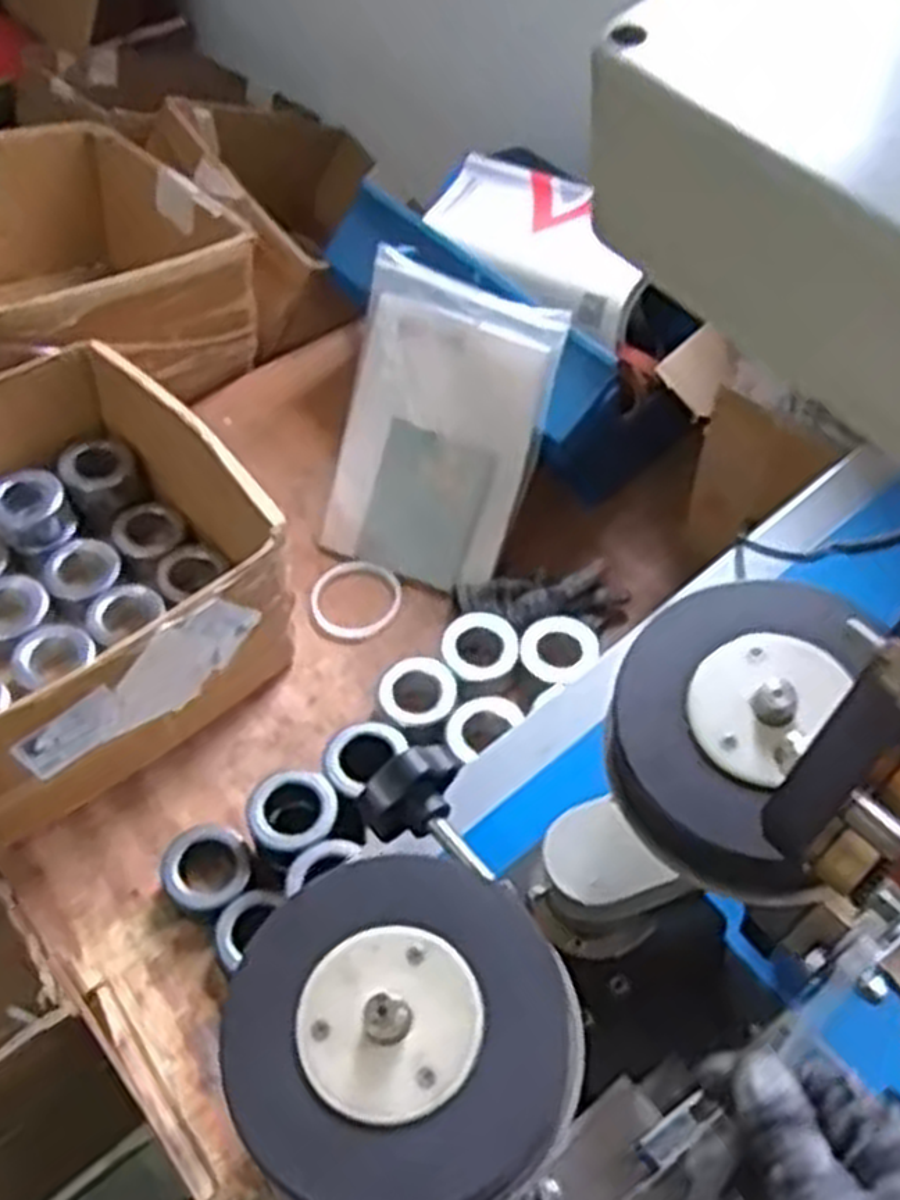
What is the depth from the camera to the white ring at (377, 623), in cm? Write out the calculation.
Opposite edges: (307, 602), (403, 602)
Actual size across the view ≈ 9.1 cm
Size in pixels = 403 − 307 = 96 px
Focal length ≈ 1110 px
Distance = focal length × actual size / size in pixels = 1110 × 9.1 / 96 = 105.2 cm
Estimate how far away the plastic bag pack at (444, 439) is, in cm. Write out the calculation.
Opposite edges: (477, 288), (402, 578)
Actual size across the view ≈ 27.5 cm
Size in pixels = √((477 − 402)² + (578 − 288)²) = 300 px
Distance = focal length × actual size / size in pixels = 1110 × 27.5 / 300 = 101.8 cm
